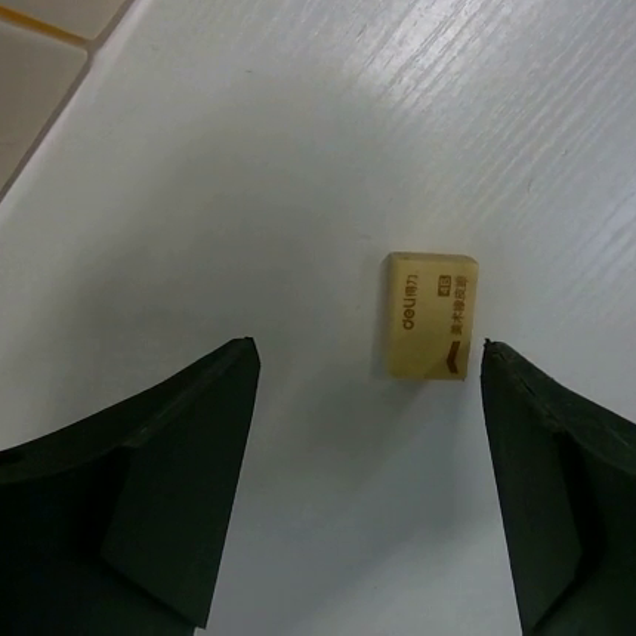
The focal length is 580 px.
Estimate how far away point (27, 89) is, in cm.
12.0
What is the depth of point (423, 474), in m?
0.173
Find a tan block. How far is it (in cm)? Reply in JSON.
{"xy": [431, 317], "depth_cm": 15.1}
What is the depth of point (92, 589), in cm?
7.1
